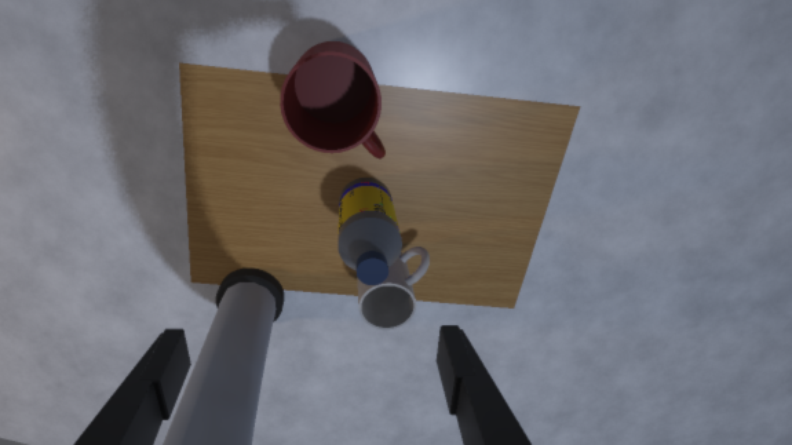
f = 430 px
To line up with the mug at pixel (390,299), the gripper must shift right.
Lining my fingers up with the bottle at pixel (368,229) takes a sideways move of 3 cm right.
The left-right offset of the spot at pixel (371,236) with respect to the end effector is 4 cm right.
